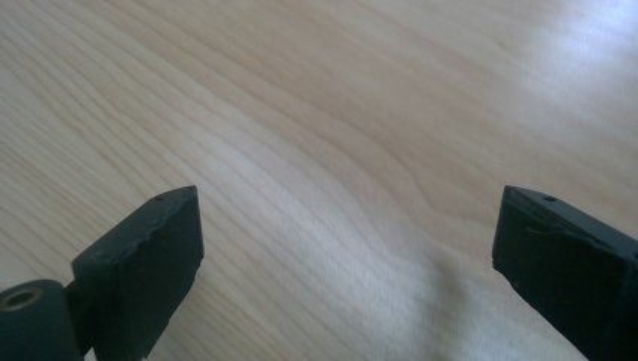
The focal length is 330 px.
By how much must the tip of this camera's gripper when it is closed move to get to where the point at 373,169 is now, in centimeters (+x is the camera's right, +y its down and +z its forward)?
(1.4, -1.1, 2.4)

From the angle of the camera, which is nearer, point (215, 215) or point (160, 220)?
point (160, 220)

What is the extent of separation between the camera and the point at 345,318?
10.8cm

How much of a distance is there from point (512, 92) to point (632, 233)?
0.076 metres

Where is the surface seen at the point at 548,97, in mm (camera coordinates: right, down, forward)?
(111, -40, 157)

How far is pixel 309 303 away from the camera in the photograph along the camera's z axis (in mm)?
111

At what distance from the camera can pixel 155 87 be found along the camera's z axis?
0.157 meters

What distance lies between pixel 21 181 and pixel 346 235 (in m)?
0.133

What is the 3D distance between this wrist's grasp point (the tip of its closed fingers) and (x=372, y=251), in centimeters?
2.4

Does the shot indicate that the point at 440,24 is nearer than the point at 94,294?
No

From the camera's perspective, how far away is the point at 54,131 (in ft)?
0.474

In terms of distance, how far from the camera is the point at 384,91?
15.7cm

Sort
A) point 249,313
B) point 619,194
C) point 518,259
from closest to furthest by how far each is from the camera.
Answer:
1. point 518,259
2. point 249,313
3. point 619,194

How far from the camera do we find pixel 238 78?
0.527 feet

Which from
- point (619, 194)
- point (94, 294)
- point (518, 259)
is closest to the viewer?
point (94, 294)

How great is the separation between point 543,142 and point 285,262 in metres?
0.124

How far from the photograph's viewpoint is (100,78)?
16.1cm

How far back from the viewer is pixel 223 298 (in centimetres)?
11.1

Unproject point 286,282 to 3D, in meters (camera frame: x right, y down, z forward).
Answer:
(-0.011, 0.036, 0.114)

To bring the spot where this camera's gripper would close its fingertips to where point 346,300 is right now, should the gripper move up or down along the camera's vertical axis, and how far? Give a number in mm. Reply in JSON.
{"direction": "down", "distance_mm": 34}

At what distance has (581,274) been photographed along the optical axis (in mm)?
66

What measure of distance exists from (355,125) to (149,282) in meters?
0.106

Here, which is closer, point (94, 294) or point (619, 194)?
point (94, 294)

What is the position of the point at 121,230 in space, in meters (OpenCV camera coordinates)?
(-0.041, 0.011, 0.068)

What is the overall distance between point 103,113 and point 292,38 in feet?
0.329

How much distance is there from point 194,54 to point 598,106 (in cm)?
20.0

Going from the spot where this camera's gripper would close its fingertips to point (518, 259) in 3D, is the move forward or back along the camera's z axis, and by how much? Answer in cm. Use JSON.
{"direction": "back", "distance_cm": 3.0}
